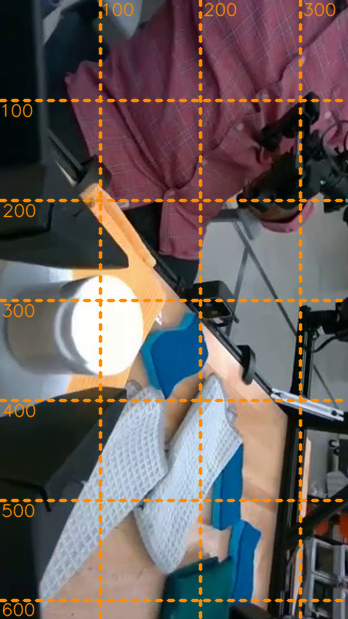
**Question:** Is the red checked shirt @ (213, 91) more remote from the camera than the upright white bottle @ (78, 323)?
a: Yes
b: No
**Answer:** a: Yes

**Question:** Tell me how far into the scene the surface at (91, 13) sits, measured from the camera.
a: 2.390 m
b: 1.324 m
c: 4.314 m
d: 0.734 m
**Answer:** d: 0.734 m

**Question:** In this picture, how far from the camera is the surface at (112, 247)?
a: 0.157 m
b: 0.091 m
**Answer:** b: 0.091 m

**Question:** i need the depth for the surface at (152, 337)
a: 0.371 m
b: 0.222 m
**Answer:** a: 0.371 m

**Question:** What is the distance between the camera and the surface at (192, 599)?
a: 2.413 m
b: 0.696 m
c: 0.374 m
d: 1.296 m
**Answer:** c: 0.374 m

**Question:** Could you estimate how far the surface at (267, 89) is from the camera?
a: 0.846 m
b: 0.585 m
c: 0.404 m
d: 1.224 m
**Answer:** b: 0.585 m

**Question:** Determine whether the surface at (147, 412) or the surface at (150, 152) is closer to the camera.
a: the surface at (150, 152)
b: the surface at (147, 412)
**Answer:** b: the surface at (147, 412)

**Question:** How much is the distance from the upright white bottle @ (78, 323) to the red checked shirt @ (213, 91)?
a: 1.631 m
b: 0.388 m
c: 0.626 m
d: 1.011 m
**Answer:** c: 0.626 m

